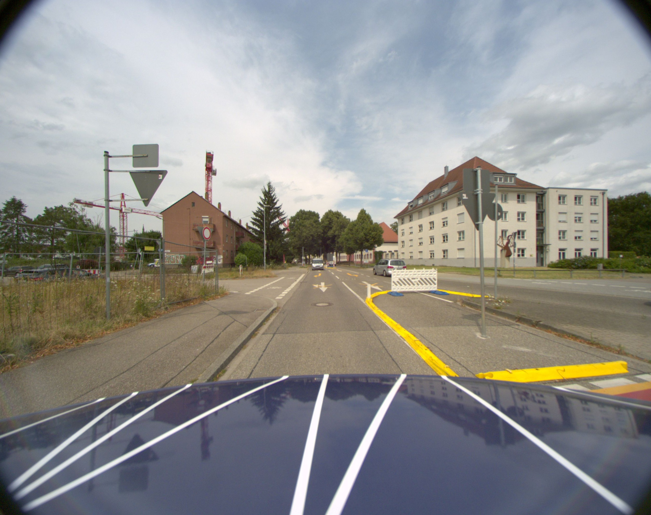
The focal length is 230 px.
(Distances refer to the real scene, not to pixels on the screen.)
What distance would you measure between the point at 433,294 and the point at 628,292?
9.62 metres

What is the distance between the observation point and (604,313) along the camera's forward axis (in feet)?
21.7

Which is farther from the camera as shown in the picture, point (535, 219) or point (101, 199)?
point (535, 219)

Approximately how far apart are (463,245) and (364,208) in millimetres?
18062

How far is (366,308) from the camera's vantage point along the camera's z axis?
7660 mm

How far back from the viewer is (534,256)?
3420 centimetres

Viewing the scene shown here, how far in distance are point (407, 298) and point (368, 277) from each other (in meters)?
11.1

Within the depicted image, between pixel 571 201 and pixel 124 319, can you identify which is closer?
pixel 124 319

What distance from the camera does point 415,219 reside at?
4825 centimetres

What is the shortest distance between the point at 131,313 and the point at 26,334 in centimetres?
165

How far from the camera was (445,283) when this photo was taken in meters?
15.9

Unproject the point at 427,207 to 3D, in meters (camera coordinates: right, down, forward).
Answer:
(19.33, -10.09, 43.93)

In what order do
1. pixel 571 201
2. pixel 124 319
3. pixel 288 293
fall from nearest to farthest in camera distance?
pixel 124 319 < pixel 288 293 < pixel 571 201

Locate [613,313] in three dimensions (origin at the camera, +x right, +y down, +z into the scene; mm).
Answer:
(8514, 1592, 6795)

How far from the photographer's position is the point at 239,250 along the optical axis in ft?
144

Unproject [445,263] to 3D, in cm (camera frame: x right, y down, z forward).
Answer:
(2015, 51, 3887)

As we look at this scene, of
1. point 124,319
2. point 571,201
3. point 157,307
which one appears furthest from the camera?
point 571,201

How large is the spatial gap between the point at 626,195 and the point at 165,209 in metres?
101

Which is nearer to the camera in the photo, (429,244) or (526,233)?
(526,233)

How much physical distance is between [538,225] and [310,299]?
143ft

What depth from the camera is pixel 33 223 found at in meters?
58.9

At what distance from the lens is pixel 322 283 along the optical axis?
16714 millimetres

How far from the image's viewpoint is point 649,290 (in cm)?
1140
